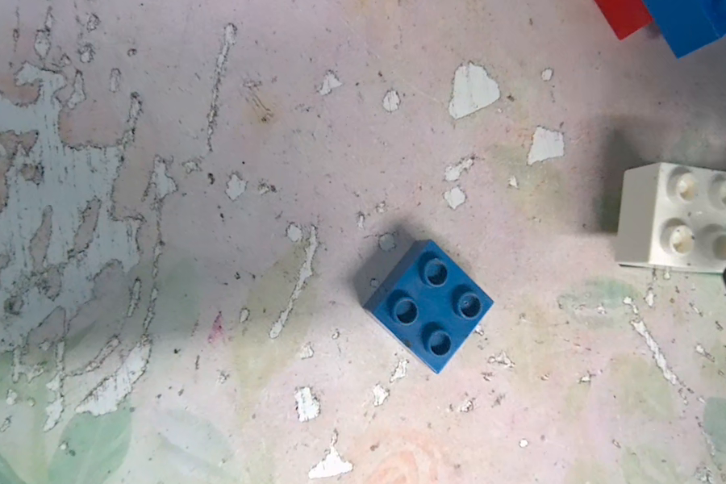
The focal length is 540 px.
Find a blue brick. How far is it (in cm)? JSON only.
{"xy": [427, 303], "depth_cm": 18.5}
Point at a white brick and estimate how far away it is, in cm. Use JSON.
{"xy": [678, 218], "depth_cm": 18.5}
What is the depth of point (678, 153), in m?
0.22
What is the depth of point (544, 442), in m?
0.22
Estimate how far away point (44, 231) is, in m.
0.18
